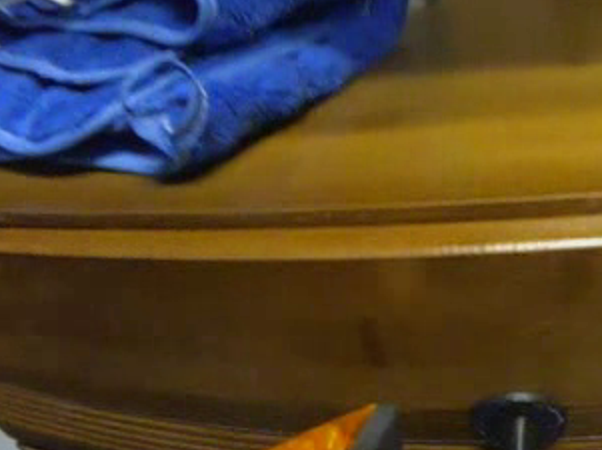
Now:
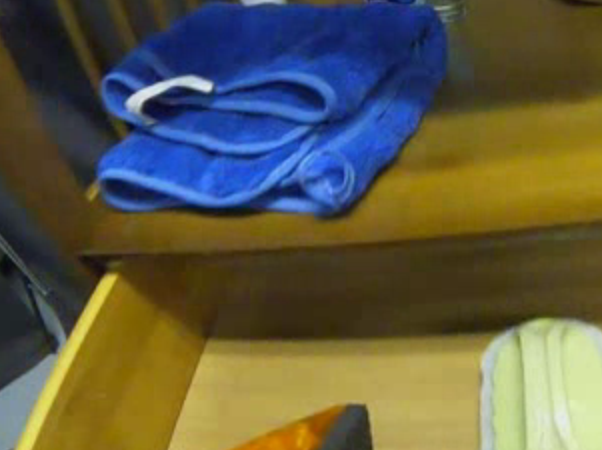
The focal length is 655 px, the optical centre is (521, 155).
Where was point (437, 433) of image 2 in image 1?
out of view
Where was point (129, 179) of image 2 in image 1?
out of view
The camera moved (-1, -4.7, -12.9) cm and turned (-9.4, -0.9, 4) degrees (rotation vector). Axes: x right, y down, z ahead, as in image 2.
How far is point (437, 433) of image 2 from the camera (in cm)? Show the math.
In image 1: out of view, so can't triangulate
Depth by eye ≈ 31.9 cm
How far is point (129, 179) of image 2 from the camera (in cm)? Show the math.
In image 1: out of view, so can't triangulate
Depth by eye ≈ 31.0 cm
